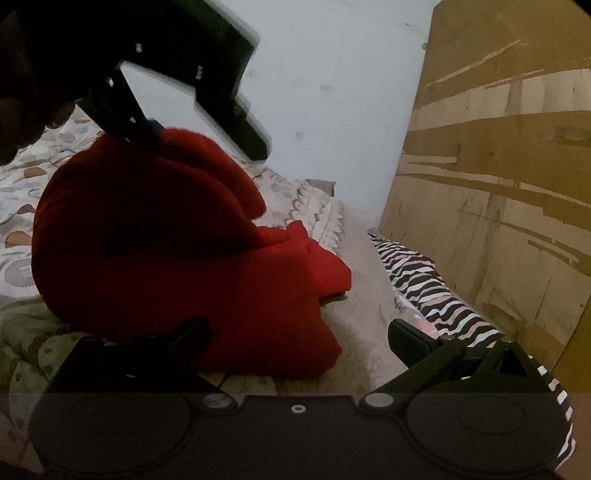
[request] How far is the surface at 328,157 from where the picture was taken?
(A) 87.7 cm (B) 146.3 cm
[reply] (B)
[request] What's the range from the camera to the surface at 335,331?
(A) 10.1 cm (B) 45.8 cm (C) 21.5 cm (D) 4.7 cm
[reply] (C)
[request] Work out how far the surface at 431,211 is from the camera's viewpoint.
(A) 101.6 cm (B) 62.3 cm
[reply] (A)
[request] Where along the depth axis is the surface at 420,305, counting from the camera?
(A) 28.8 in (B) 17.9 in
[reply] (B)
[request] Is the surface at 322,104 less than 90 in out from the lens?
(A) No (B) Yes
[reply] (B)
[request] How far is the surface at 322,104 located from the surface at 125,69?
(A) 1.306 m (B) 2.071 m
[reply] (A)
